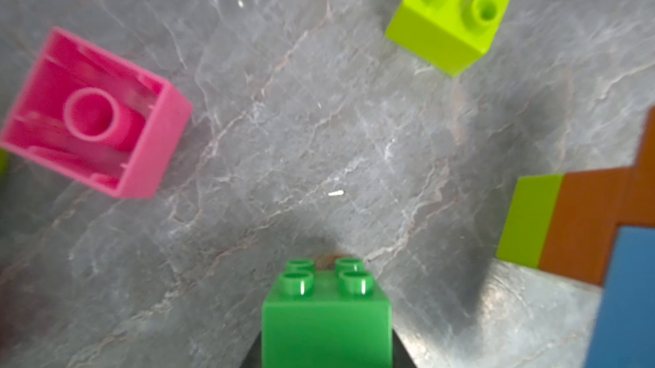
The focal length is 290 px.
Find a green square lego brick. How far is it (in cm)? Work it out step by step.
Location: (527, 221)
Endpoints: (516, 263), (541, 175)
Size in pixels = √((541 - 516)² + (263 - 175)²) = 91 px
Real size ≈ 3.1 cm
Distance = focal length × real size / size in pixels = 290 × 3.1 / 91 = 9.9 cm
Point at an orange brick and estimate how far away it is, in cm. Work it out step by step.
Location: (582, 226)
Endpoints: (569, 277), (596, 170)
Size in pixels = √((596 - 569)² + (277 - 170)²) = 110 px
Real size ≈ 3.0 cm
Distance = focal length × real size / size in pixels = 290 × 3.0 / 110 = 7.9 cm
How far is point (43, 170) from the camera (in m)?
0.09
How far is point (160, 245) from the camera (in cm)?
9.8
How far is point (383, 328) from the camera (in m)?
0.07
